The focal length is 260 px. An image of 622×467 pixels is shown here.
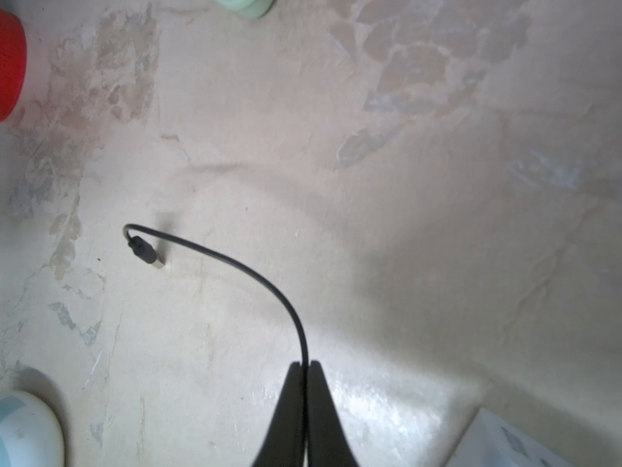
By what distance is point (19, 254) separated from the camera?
0.252 metres

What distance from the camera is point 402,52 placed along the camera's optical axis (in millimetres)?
129

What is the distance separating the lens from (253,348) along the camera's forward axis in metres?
0.157

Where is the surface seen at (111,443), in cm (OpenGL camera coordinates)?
(-15.4, -15.1, -20.0)

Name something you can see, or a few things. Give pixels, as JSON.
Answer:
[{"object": "thin black USB cable", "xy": [260, 278]}]

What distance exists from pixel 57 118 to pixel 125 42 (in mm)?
100

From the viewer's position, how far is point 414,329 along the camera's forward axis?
0.126m

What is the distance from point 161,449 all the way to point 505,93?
0.281 m

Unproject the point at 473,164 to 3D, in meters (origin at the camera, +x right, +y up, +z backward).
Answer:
(0.072, 0.029, -0.118)

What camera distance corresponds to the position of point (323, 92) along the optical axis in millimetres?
143

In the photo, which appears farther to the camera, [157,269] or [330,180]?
[157,269]

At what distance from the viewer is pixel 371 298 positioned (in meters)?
0.133

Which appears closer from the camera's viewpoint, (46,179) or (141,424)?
(141,424)

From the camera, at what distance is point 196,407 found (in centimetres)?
17.2

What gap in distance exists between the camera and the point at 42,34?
0.243m

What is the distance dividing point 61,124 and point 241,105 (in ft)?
0.634

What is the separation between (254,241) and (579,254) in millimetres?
149

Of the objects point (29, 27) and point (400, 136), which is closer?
point (400, 136)
